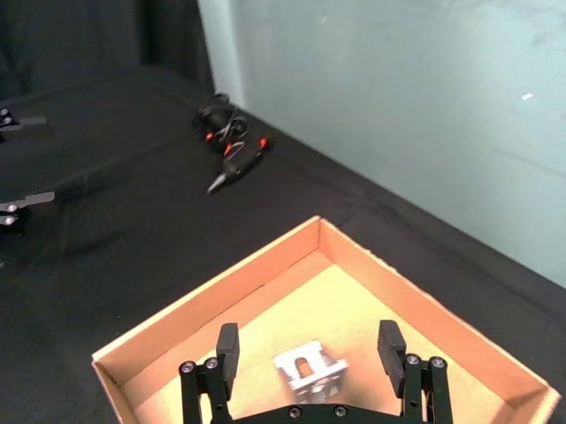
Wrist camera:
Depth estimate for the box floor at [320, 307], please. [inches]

11.3 in, roughly.

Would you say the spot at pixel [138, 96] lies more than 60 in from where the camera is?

No

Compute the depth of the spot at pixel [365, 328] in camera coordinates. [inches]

Approximately 10.7 in.

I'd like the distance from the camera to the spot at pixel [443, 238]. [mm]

That's 339 mm.

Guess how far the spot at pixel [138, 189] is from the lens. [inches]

15.9 in.

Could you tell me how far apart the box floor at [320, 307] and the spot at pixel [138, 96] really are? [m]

Close to 0.492 m.

